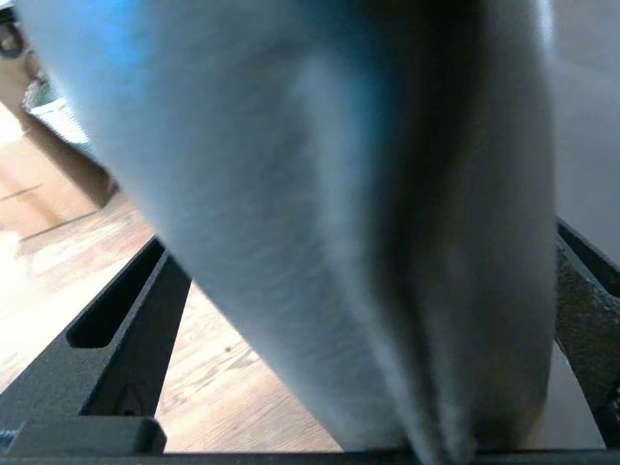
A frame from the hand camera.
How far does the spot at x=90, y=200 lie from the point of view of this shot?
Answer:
134.2cm from the camera.
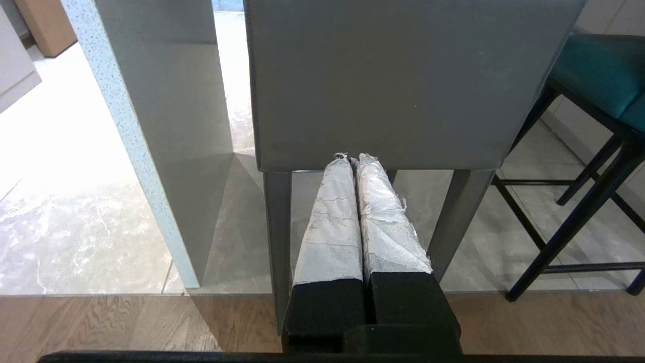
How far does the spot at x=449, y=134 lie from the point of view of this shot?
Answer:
45.4cm from the camera.
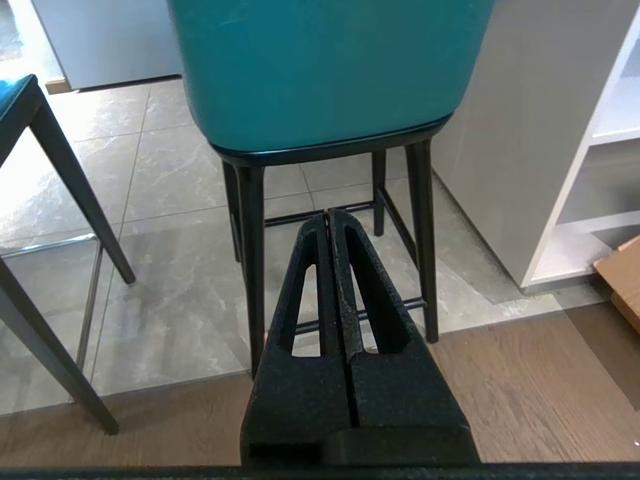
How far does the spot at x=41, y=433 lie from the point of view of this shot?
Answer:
81.9cm from the camera.
